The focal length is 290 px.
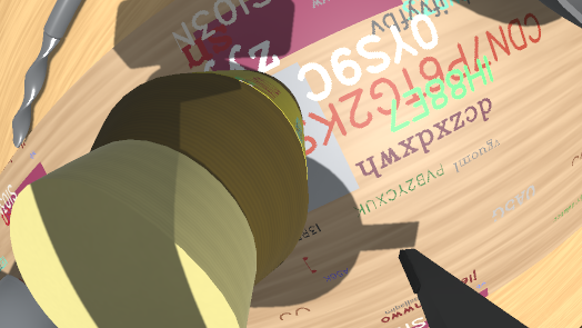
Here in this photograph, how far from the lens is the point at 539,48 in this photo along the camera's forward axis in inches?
3.78

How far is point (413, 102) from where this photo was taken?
108 millimetres

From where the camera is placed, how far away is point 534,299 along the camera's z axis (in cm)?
15.4

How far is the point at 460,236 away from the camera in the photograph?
12.9 cm

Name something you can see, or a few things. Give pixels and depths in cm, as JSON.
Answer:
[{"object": "bottle", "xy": [169, 217], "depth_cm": 2.2}]

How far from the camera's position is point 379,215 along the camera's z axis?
0.125 metres

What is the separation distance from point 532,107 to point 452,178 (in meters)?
0.058

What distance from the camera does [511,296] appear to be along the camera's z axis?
15.0 centimetres

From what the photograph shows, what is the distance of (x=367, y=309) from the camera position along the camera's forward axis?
0.475 ft

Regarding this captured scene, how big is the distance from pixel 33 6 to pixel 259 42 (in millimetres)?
135

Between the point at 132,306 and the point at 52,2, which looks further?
the point at 52,2

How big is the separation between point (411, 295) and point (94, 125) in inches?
7.31

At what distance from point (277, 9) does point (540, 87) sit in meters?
0.131

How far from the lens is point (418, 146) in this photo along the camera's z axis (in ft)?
0.374

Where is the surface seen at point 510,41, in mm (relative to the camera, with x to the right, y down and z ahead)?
(99, -56, 97)

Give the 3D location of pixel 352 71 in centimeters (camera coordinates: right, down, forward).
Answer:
(2.3, -3.5, 10.5)

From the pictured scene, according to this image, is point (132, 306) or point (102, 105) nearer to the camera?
point (132, 306)
